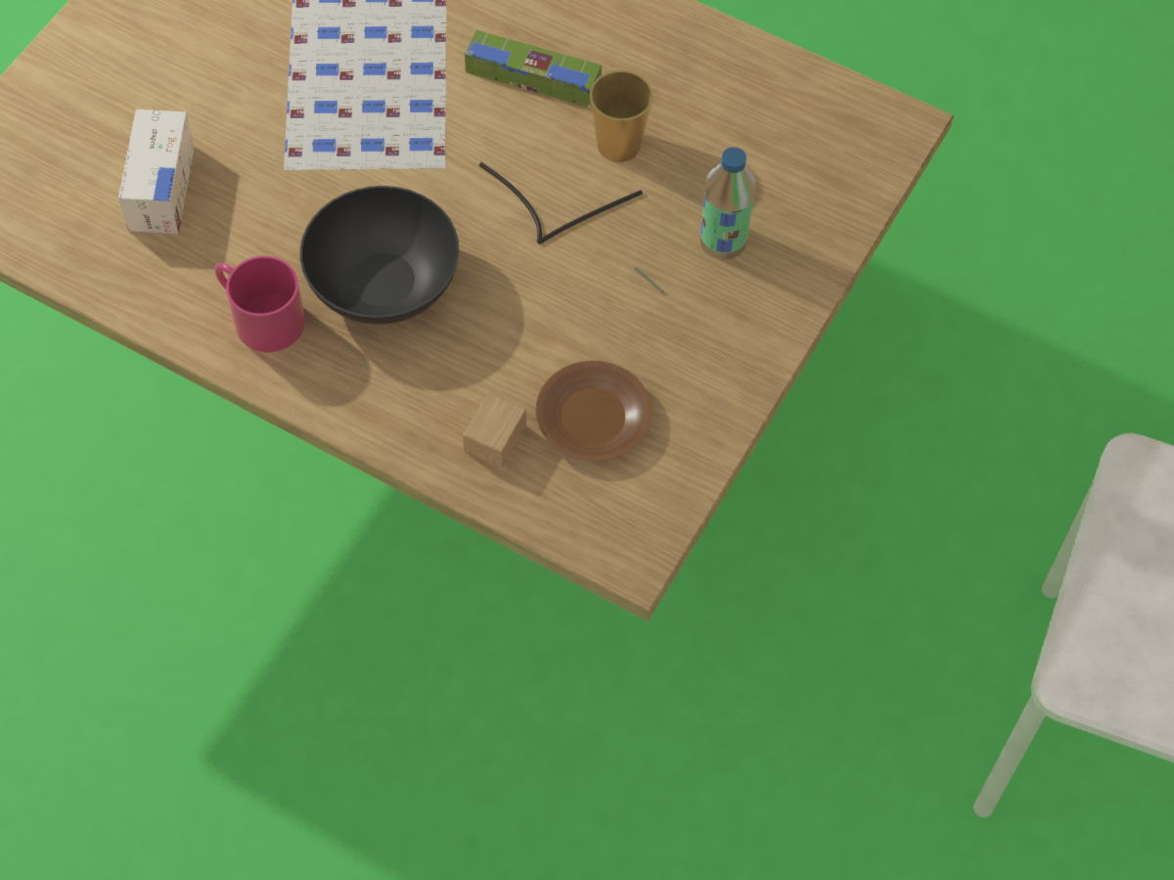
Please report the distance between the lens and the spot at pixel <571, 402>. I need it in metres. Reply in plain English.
It's 2.58 m away.
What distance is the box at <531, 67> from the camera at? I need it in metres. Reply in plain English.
Looks like 2.79 m.
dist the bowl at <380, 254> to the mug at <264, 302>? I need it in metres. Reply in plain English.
My estimate is 0.16 m.
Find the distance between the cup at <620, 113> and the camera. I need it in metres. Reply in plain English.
Around 2.76 m.
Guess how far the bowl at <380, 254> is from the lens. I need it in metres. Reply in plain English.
Depth: 2.68 m.
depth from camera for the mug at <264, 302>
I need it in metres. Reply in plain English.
About 2.64 m from the camera.
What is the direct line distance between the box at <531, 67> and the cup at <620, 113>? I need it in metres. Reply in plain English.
0.14 m
